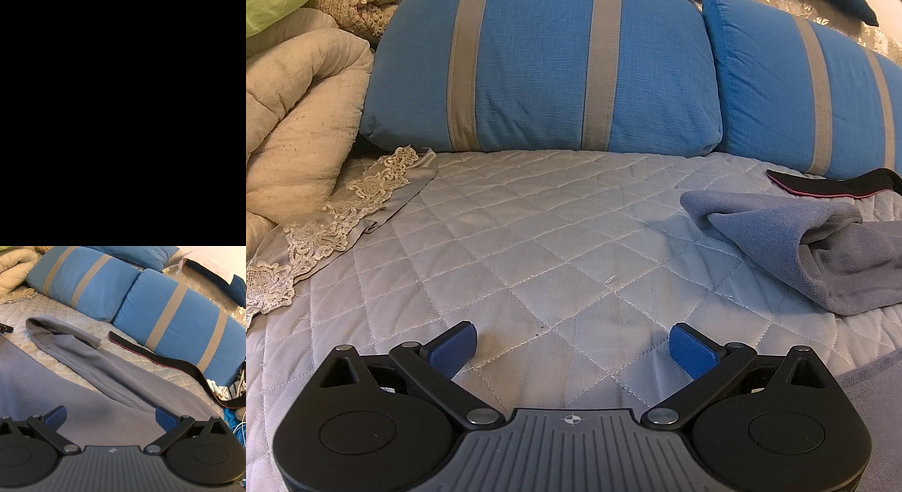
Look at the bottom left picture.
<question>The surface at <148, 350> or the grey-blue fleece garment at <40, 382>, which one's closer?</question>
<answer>The grey-blue fleece garment at <40, 382></answer>
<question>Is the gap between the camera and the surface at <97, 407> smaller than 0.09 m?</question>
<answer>No</answer>
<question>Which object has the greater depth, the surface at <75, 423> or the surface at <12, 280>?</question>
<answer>The surface at <12, 280></answer>
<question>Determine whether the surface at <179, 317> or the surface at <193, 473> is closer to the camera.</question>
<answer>The surface at <193, 473></answer>
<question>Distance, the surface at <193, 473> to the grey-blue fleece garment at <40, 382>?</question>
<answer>Around 0.232 m</answer>
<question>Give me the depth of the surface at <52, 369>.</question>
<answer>Around 0.253 m</answer>
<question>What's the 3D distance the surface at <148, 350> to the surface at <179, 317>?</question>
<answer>Around 0.175 m</answer>
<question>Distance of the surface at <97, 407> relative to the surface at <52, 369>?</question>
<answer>Around 0.124 m</answer>
